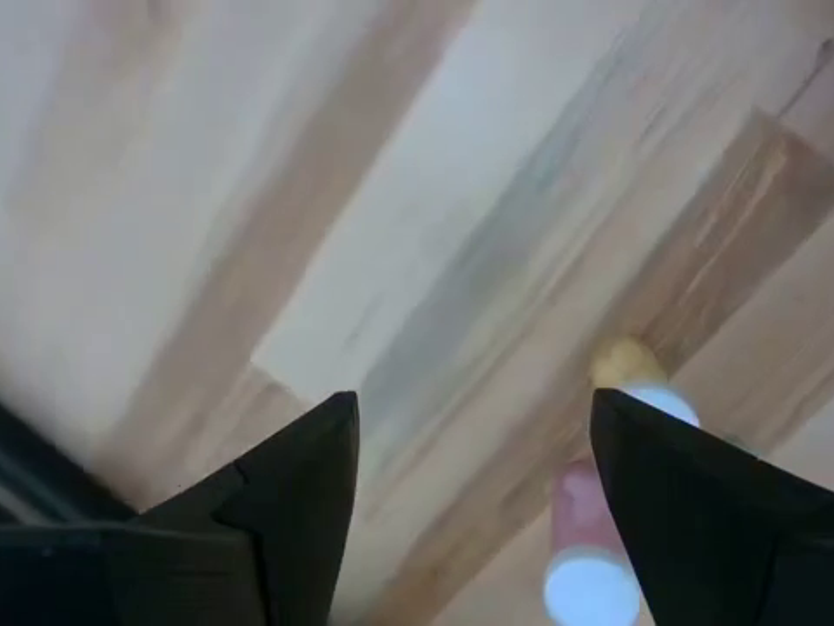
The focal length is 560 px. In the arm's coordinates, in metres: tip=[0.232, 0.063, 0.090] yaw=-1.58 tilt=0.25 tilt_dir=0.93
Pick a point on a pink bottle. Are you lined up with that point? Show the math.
Pink bottle: at (582, 543)
Where the gripper would land: (508, 317)
Error right in the image ≈ 0.027 m
Error up in the image ≈ -0.057 m
Image right, in the arm's axes = (cos(yaw), sin(yaw)) = (cos(-1.58), sin(-1.58)) = (-0.009, -1.000)
Image up, in the arm's axes = (-sin(yaw), cos(yaw)) = (1.000, -0.009)
Move = error right * image right + error up * image up = 0.027 * (-0.009, -1.000) + (-0.057) * (1.000, -0.009) = (-0.057, -0.026) m
New position = tip + move = (0.232, 0.063) + (-0.057, -0.026) = (0.175, 0.037) m
Length of the move = sqrt((-0.057)^2 + (-0.026)^2) = 0.063 m
Lined up (within 0.02 m)? 0.063 >= 0.02, so no
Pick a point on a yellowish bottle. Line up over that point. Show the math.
Yellowish bottle: at (624, 364)
Where the gripper would land: (508, 317)
Error right in the image ≈ 0.040 m
Error up in the image ≈ -0.013 m
Image right, in the arm's axes = (cos(yaw), sin(yaw)) = (cos(-1.58), sin(-1.58)) = (-0.009, -1.000)
Image up, in the arm's axes = (-sin(yaw), cos(yaw)) = (1.000, -0.009)
Move = error right * image right + error up * image up = 0.040 * (-0.009, -1.000) + (-0.013) * (1.000, -0.009) = (-0.013, -0.040) m
New position = tip + move = (0.232, 0.063) + (-0.013, -0.040) = (0.219, 0.023) m
Length of the move = sqrt((-0.013)^2 + (-0.040)^2) = 0.042 m
Lined up before the move (within 0.02 m)? 0.042 >= 0.02, so no
